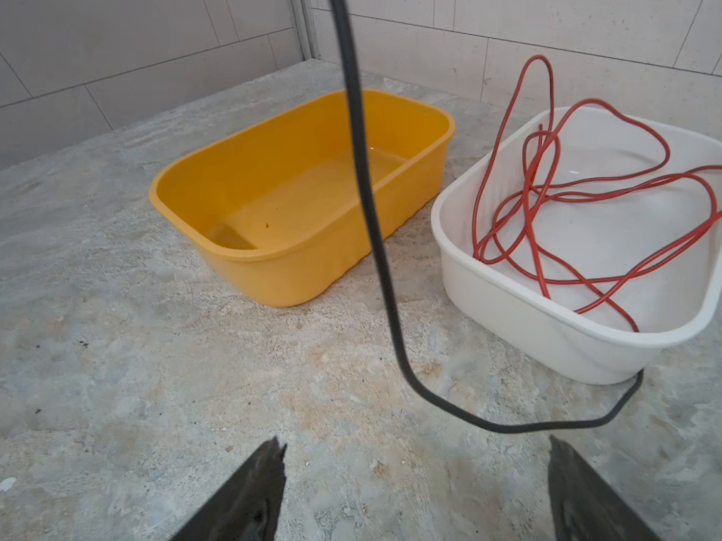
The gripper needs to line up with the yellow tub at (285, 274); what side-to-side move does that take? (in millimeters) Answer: 81 to the left
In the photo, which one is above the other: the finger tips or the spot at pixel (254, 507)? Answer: the finger tips
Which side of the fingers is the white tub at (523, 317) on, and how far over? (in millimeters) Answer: 65 to the right
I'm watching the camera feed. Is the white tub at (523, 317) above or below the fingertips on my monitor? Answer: above
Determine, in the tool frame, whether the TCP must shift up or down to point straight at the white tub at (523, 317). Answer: down
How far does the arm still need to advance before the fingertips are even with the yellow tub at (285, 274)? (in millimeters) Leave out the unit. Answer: 138
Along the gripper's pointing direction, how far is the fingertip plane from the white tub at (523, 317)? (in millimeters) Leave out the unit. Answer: 100
